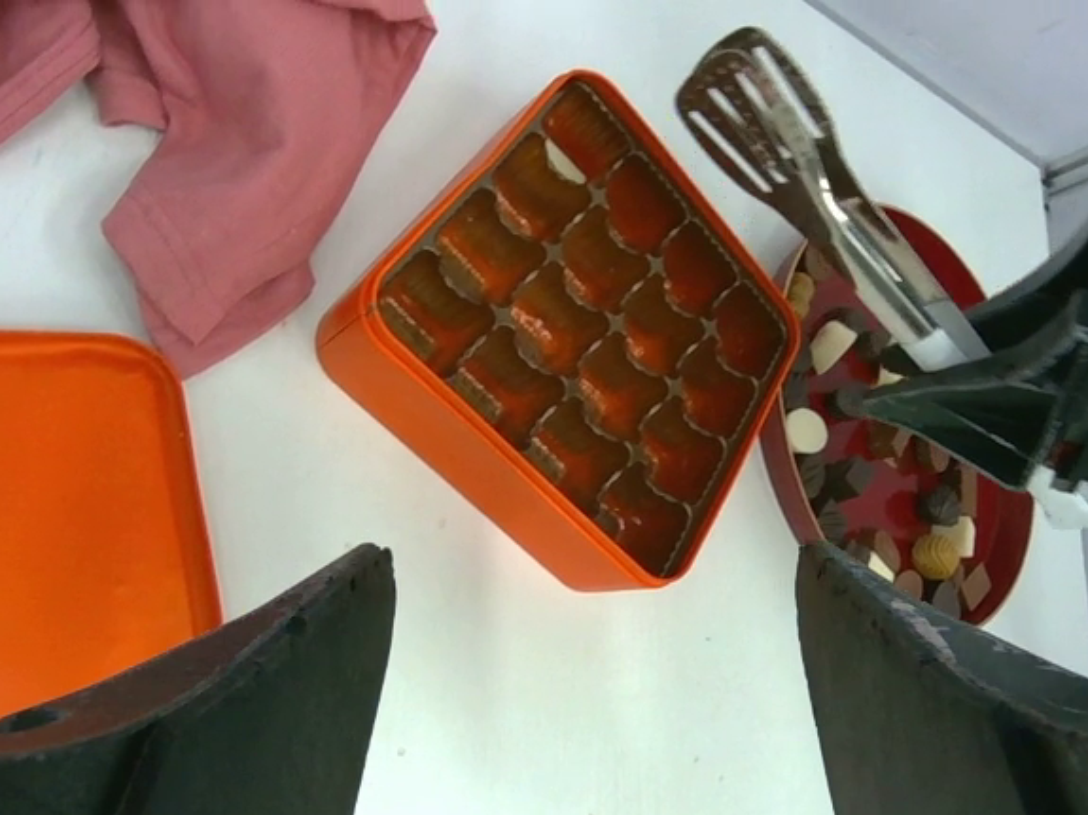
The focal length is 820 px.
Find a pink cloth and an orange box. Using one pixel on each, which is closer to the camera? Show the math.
Pink cloth: at (263, 80), depth ≈ 29.3 cm
Orange box: at (559, 339), depth ≈ 37.5 cm
Comparison: 29.3 < 37.5
Closer to the camera: pink cloth
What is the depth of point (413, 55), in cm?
35.6
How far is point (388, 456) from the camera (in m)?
0.350
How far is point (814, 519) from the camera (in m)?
0.468
